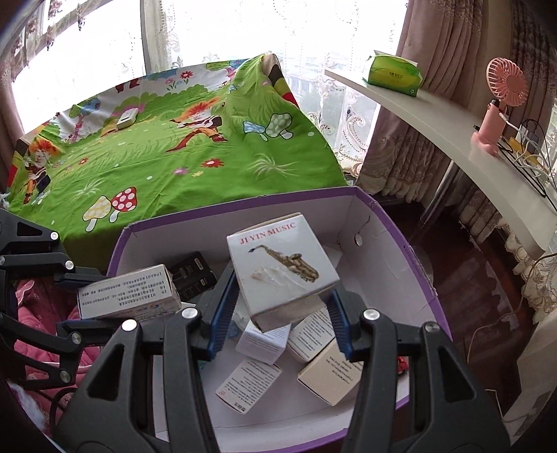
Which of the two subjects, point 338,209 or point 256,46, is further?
point 256,46

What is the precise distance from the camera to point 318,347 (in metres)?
0.195

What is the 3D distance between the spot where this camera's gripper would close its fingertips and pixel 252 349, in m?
0.107

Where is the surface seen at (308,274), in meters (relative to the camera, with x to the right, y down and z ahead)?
(0.011, 0.024, 0.085)

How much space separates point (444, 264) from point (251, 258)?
1.354 metres

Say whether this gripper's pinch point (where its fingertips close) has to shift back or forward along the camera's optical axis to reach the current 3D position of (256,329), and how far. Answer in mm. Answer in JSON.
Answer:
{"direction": "forward", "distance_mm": 50}

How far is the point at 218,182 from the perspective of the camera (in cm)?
27.0

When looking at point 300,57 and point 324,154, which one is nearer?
point 324,154

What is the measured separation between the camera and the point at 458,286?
0.883m

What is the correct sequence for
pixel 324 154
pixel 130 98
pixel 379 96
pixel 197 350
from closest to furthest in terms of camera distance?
pixel 197 350, pixel 324 154, pixel 379 96, pixel 130 98

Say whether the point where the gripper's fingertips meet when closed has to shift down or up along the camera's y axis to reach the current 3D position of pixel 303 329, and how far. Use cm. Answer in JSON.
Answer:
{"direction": "down", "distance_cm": 8.6}

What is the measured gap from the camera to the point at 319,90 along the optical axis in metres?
0.670

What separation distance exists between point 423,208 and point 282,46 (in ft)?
3.533

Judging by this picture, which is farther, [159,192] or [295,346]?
[159,192]

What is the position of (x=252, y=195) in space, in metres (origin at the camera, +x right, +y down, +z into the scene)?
(-0.035, -0.025, 0.253)

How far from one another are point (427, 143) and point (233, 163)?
0.914 metres

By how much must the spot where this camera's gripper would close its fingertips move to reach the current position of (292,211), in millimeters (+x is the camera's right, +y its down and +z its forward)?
(12, -43, 135)

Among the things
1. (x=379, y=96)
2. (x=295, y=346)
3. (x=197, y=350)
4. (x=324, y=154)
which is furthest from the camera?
(x=379, y=96)

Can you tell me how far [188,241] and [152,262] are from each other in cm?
6.8

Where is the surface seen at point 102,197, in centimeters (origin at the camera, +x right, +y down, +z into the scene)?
(-29.4, -3.2, 25.8)

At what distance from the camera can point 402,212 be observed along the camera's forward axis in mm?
1072

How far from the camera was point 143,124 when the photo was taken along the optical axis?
0.474m

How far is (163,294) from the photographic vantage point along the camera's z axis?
110 millimetres

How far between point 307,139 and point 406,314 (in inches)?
11.30

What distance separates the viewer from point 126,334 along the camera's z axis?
0.185 feet

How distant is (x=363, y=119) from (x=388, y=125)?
0.127m

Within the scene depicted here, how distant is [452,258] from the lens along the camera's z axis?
101.0 centimetres
